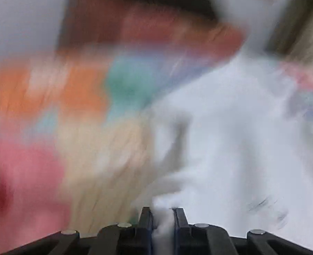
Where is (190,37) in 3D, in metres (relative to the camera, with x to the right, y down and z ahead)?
(0.078, -0.207, 0.568)

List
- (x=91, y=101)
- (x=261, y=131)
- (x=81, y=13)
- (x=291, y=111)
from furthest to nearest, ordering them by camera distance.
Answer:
(x=81, y=13) > (x=291, y=111) > (x=261, y=131) > (x=91, y=101)

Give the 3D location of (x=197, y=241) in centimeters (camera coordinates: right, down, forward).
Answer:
(1.6, 4.5, 9.5)

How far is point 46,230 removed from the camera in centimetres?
18.8

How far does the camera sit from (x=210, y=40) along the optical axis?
613 millimetres

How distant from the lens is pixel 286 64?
0.731m

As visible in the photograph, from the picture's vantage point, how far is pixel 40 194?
0.689ft

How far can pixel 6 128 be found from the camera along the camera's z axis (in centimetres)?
24.7

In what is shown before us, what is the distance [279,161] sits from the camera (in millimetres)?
326

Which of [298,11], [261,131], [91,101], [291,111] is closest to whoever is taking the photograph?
[91,101]

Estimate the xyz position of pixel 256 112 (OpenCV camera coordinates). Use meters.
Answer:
(0.160, -0.027, 0.396)

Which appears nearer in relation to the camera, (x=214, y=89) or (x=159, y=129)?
(x=159, y=129)

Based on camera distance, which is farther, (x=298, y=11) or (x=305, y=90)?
(x=298, y=11)

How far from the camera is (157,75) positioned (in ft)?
1.295

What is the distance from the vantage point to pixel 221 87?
40.6 centimetres

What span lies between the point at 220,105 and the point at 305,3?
3.907 ft

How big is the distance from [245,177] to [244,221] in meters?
0.065

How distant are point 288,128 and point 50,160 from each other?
0.364 m

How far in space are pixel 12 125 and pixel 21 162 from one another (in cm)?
5.2

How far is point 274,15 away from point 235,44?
0.744 metres

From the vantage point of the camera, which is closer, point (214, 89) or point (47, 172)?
point (47, 172)

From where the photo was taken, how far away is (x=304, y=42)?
1077 mm

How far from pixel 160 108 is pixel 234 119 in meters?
0.111
